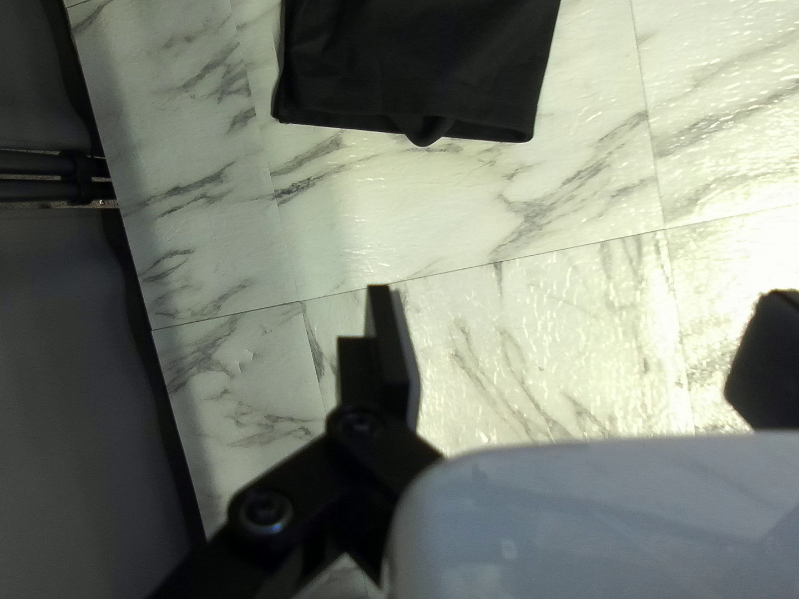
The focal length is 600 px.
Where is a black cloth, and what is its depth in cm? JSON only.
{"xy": [421, 69], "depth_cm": 46.9}
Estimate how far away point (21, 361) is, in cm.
46.3
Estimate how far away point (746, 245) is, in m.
0.463
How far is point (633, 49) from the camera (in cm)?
45.7
